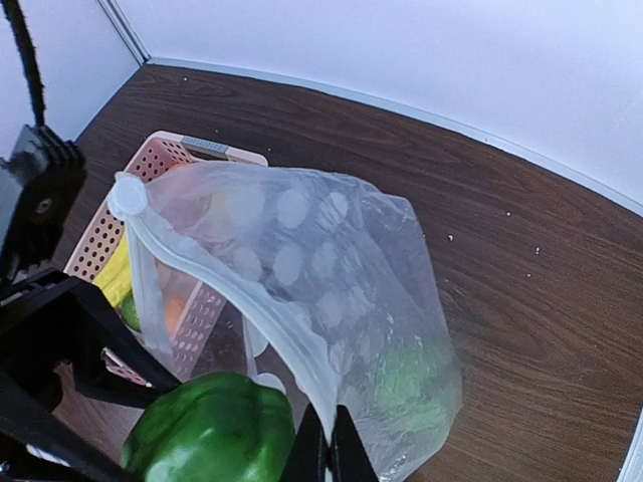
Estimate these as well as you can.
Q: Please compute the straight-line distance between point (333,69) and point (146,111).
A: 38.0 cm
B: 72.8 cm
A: A
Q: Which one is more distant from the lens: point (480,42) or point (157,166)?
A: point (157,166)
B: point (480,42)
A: A
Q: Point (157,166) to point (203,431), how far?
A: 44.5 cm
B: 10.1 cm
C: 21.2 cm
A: A
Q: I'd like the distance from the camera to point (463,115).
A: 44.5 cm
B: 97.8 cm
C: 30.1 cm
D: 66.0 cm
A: A
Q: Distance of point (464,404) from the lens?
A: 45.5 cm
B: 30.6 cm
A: B
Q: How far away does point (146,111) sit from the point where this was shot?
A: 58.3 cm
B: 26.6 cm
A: A
